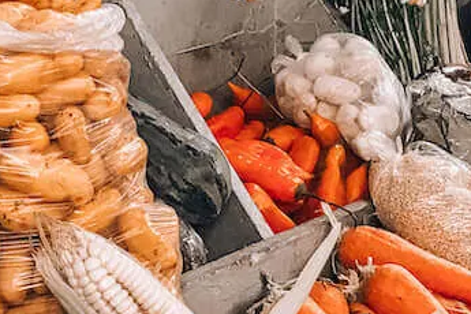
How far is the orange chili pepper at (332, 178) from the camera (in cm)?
327.0
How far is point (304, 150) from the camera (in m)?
3.34
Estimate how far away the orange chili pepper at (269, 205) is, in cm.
307.8
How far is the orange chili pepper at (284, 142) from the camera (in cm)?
341.0
